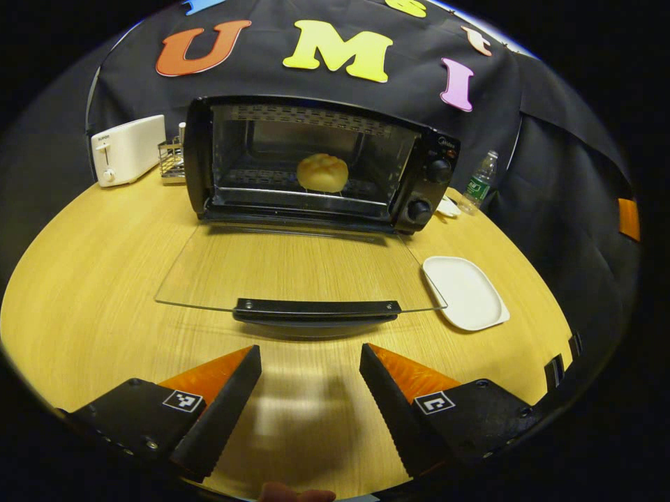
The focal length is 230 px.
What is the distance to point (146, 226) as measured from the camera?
0.228m

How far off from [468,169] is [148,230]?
1005 millimetres

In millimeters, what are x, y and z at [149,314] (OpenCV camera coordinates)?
(-167, 65, 142)

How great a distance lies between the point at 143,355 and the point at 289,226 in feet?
0.772

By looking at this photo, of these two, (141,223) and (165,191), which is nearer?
(141,223)

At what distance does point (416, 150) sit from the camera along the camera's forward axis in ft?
0.740

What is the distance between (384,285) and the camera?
236mm

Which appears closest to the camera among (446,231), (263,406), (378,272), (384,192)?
(263,406)

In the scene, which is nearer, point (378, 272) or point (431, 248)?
point (378, 272)

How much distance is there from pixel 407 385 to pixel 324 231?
233 mm

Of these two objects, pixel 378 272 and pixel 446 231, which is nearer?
pixel 378 272

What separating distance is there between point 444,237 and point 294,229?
25.1cm

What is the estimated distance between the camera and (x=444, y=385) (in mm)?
81

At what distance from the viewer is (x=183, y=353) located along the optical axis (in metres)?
0.128

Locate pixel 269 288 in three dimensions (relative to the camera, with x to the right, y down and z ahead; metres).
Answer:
(-0.062, 0.040, 0.202)

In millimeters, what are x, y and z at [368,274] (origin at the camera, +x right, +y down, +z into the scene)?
(38, 29, 245)

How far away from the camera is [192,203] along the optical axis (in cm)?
22.9

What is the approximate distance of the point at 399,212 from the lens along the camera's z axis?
281 millimetres

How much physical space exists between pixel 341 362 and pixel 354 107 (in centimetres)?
27.0

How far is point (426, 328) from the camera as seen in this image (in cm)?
20.0

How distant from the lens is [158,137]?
1.136ft

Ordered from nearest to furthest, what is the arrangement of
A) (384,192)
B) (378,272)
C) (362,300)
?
(362,300) < (378,272) < (384,192)
